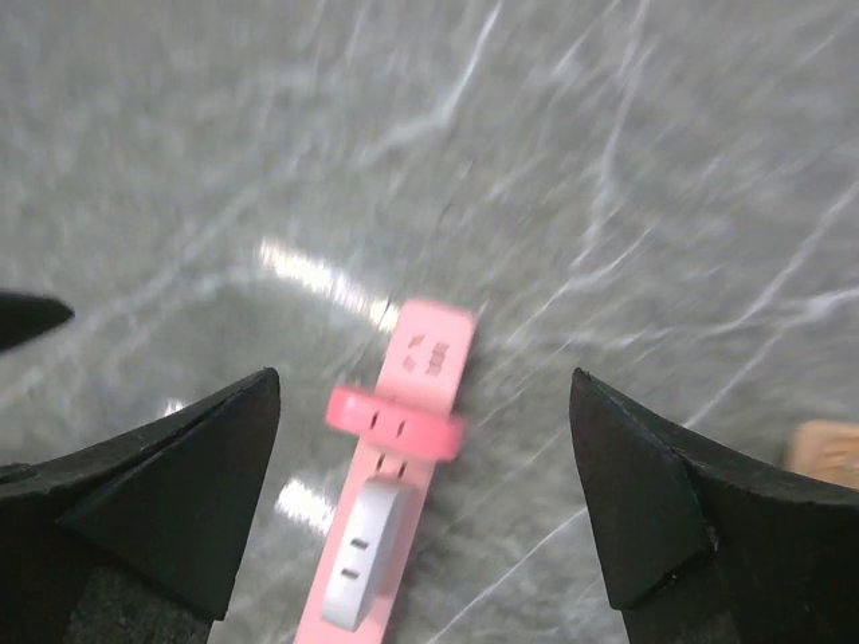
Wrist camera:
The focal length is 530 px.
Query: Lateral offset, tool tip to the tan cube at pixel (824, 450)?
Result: My estimate is 7.5 inches to the right.
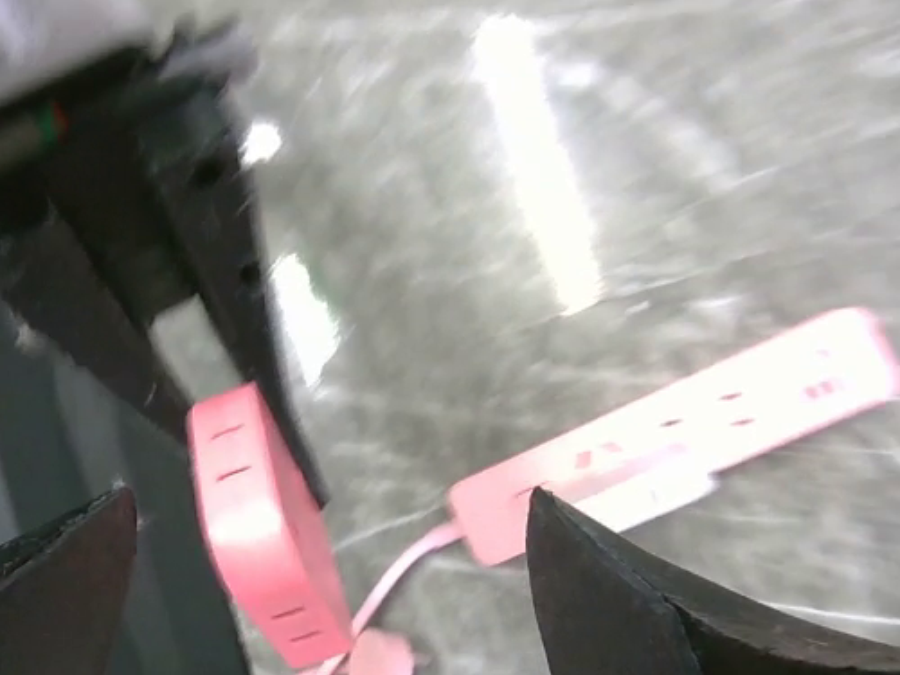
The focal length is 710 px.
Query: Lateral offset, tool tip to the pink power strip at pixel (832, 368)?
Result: My estimate is 8.5 inches to the right.
